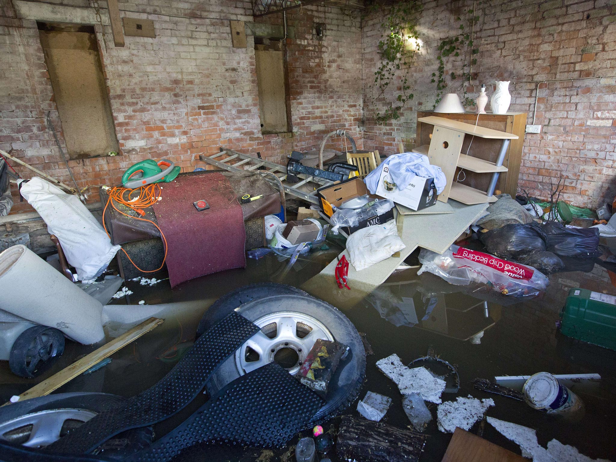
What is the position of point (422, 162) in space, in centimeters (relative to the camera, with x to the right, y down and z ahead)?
(123, -73, 393)

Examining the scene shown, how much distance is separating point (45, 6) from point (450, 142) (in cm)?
509

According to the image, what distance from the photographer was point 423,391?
7.09ft

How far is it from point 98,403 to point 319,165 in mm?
3869

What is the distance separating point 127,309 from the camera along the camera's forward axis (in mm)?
3047

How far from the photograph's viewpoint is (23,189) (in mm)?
3250

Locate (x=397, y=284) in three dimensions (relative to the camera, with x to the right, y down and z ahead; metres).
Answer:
(0.81, 0.48, 3.35)

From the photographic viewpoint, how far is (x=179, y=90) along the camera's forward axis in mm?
5504

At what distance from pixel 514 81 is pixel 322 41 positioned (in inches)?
133

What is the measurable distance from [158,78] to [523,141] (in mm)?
5020

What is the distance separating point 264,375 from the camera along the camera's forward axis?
184 centimetres

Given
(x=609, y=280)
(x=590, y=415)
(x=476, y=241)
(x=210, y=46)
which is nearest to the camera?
(x=590, y=415)

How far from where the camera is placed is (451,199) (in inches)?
173

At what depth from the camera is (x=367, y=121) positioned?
7.44m

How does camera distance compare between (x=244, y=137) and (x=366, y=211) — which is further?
(x=244, y=137)

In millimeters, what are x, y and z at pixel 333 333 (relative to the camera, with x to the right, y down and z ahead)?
(149, 601, 2158)

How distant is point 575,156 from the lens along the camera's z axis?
185 inches

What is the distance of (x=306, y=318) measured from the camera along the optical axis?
2.17 meters

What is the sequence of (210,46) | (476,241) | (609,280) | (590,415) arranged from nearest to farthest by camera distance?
(590,415) < (609,280) < (476,241) < (210,46)

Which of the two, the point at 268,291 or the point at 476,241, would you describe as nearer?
the point at 268,291

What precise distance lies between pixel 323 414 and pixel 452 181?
11.0 ft

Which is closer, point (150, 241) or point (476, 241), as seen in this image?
point (150, 241)

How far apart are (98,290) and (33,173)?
8.34ft
